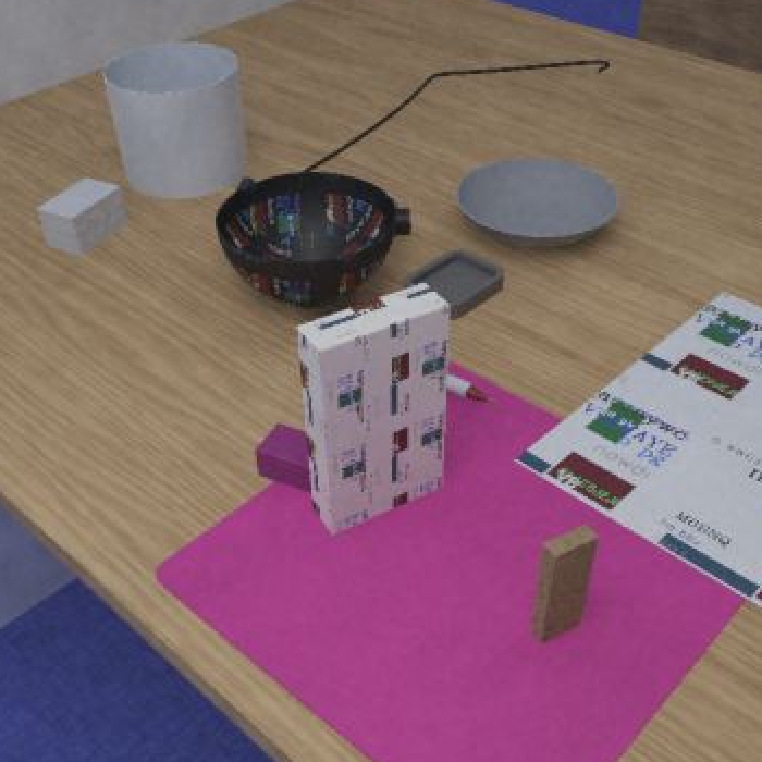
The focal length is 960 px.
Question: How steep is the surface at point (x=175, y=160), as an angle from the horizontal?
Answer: 89°

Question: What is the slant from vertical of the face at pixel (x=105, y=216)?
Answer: 0°

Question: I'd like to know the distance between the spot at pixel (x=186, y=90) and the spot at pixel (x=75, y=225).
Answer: 25.4 cm

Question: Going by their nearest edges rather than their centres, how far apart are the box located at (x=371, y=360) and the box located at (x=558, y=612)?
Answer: 13.1 cm

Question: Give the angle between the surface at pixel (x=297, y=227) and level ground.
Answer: 53°

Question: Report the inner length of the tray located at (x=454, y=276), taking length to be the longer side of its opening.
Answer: 6.5 cm

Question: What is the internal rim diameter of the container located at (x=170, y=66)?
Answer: 13.2 cm

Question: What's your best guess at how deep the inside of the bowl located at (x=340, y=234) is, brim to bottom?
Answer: 7.2 cm

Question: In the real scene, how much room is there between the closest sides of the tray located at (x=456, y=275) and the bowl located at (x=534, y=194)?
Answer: 2.8 cm

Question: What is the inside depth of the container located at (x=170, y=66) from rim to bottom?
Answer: 10.3 cm

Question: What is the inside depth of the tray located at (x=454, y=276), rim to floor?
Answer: 0.8 cm

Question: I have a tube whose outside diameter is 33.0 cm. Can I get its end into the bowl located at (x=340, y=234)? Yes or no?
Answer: No

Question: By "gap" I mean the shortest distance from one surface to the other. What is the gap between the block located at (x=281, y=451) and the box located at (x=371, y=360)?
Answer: 1.3 cm

